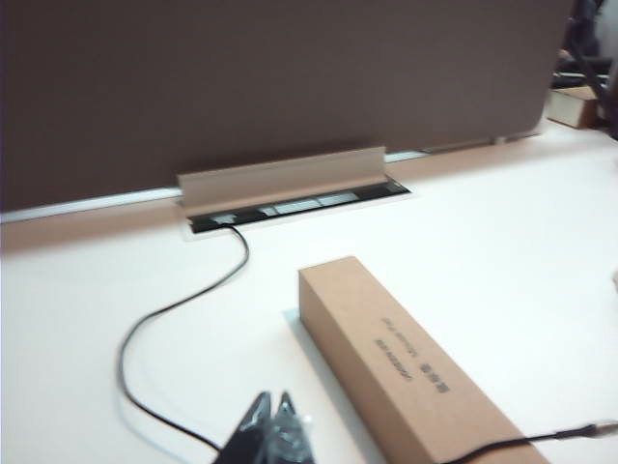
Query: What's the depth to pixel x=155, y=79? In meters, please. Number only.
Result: 0.634
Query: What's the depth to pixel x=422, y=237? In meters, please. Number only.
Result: 0.640
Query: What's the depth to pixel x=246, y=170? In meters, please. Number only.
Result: 0.731
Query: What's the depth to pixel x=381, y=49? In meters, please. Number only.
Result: 0.740
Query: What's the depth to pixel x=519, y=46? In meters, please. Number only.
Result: 0.844
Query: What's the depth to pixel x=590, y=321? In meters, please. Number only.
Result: 0.485
